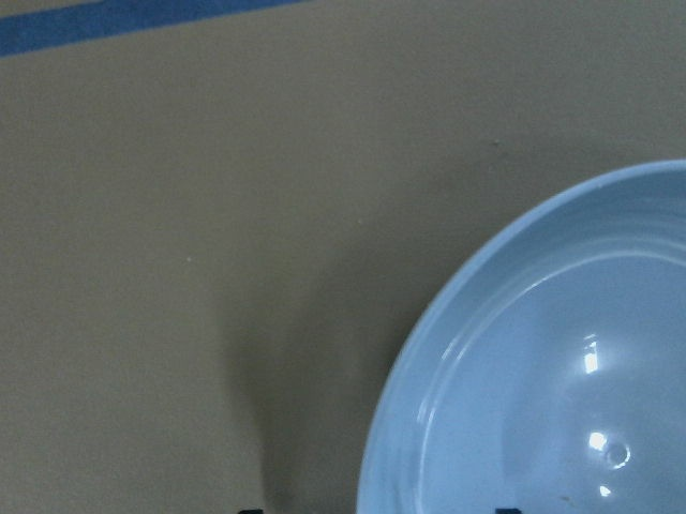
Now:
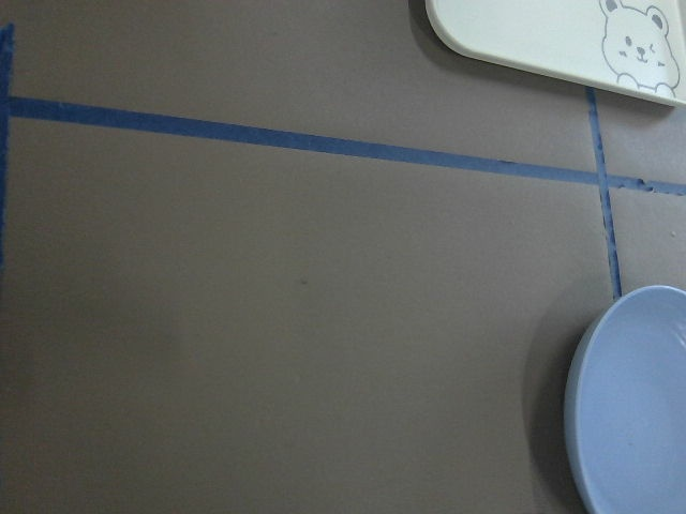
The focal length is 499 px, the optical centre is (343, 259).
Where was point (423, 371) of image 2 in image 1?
out of view
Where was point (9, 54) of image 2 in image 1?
out of view
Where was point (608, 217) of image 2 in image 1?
out of view
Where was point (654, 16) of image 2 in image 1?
out of view
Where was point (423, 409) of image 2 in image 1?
out of view
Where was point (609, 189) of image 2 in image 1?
out of view
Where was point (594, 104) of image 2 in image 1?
out of view
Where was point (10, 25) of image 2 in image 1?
out of view
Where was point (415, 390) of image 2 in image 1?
out of view
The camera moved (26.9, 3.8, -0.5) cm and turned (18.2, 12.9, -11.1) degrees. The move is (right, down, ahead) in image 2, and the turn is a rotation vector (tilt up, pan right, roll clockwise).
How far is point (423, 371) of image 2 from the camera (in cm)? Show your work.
Match in image 1: out of view, so can't triangulate
Estimated depth: about 29.7 cm
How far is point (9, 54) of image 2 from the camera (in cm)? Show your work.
Match in image 1: out of view, so can't triangulate
Estimated depth: about 23.3 cm
